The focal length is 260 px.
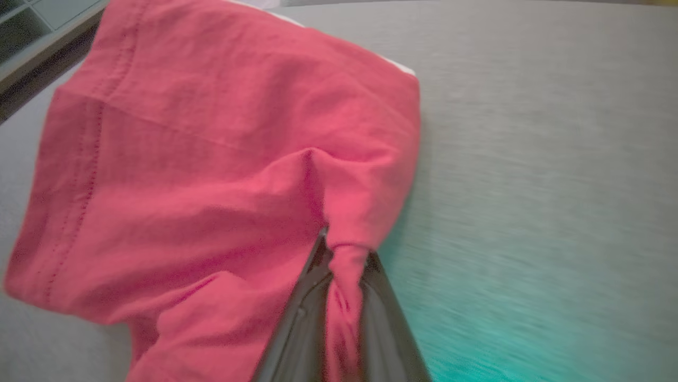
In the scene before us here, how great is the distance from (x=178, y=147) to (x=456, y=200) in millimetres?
110

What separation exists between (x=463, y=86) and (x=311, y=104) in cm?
9.8

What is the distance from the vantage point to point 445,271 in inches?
3.74

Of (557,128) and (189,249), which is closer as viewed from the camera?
(189,249)

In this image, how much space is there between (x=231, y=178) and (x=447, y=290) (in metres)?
0.09

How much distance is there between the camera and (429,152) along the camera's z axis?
123mm

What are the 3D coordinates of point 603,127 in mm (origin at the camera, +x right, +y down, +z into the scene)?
(118, -38, 111)

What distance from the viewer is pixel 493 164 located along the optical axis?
0.11 metres

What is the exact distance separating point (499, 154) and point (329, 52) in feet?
0.28

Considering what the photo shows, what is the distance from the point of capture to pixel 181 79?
9.8cm

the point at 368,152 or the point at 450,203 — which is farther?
the point at 450,203

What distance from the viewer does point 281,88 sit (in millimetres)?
94

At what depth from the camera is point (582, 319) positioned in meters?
0.08

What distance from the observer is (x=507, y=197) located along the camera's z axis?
10.4 cm

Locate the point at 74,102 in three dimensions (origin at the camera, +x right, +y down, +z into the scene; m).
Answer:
(-0.099, -0.041, 0.093)

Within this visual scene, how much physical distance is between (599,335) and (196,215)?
0.441 ft

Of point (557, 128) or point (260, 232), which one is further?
point (557, 128)

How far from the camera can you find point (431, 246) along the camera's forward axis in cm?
10.0

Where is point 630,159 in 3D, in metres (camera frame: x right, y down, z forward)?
(0.119, -0.022, 0.101)

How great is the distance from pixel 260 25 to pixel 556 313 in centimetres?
14.5

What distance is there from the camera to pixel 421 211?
0.355 feet
